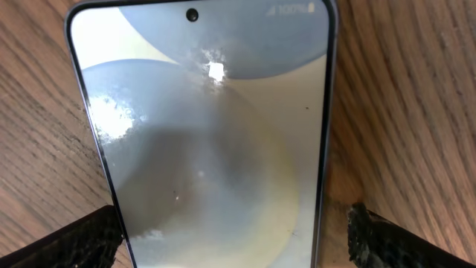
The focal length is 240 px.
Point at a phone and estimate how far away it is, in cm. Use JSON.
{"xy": [205, 71], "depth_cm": 7.0}
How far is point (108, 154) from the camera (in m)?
0.082
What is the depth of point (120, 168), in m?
0.084
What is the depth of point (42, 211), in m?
0.104
